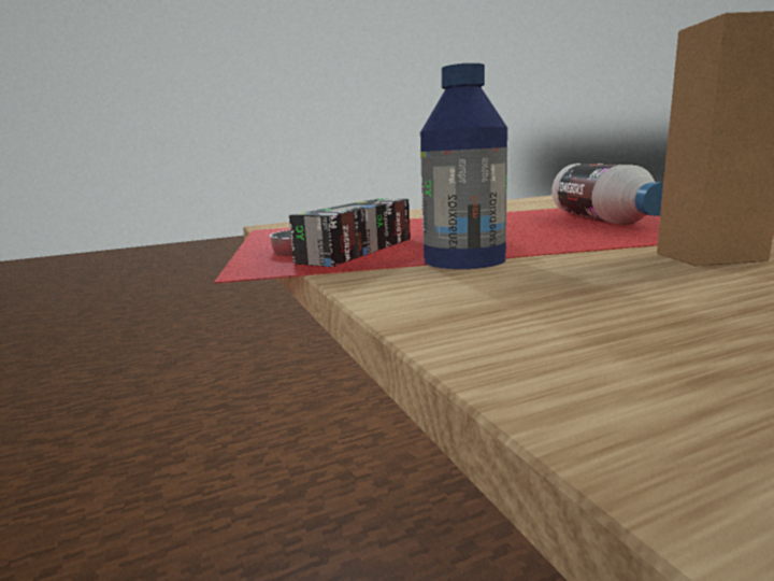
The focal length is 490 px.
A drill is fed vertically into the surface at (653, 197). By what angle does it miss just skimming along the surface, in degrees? 0 degrees
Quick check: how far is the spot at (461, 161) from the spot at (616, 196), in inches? 8.8 inches
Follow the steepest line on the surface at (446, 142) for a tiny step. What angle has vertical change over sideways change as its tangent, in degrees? 90 degrees
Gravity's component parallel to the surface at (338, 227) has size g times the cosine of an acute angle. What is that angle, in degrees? 0 degrees
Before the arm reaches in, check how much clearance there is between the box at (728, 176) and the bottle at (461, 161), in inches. 4.4 inches
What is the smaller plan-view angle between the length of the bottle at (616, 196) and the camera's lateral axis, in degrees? 84 degrees
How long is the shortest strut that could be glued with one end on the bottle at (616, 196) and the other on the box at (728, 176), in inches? 3.2 inches
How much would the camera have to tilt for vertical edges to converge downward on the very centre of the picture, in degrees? 75 degrees
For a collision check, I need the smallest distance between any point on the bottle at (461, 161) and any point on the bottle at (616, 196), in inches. 6.2 inches
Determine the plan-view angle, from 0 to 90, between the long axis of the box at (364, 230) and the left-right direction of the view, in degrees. 59 degrees
